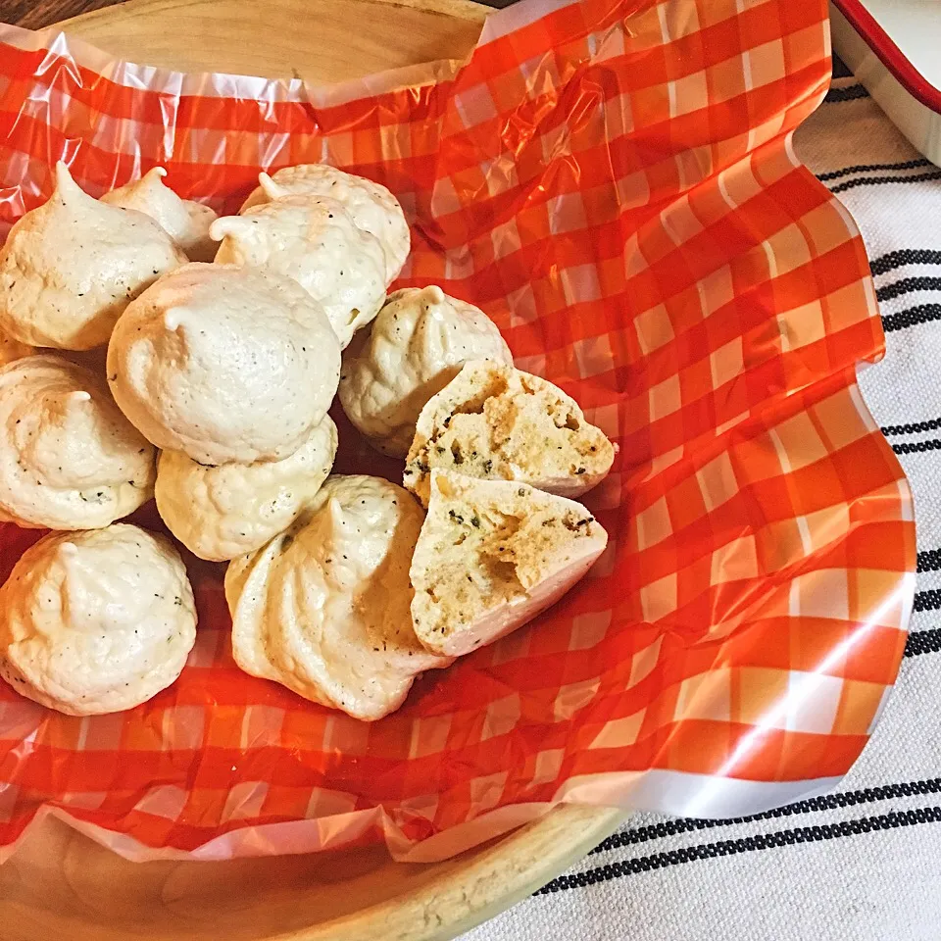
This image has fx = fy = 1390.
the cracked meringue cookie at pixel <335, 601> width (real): 5 cm
